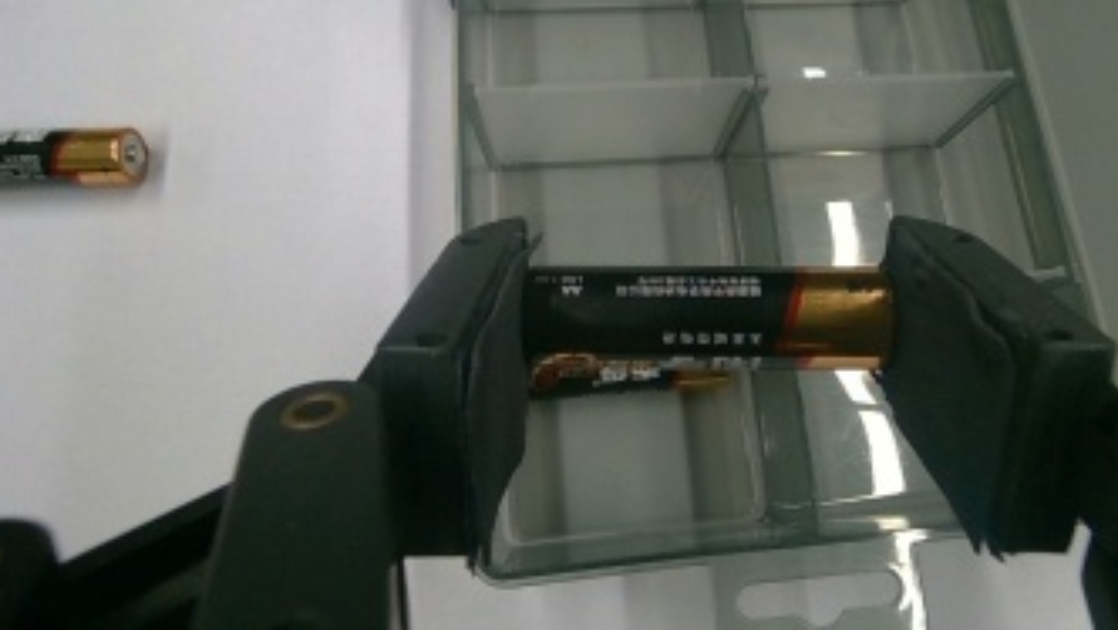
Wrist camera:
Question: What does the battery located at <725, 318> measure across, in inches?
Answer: About 0.4 inches

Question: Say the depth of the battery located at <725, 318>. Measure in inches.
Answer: About 3.3 inches

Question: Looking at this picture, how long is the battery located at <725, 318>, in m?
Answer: About 0.042 metres

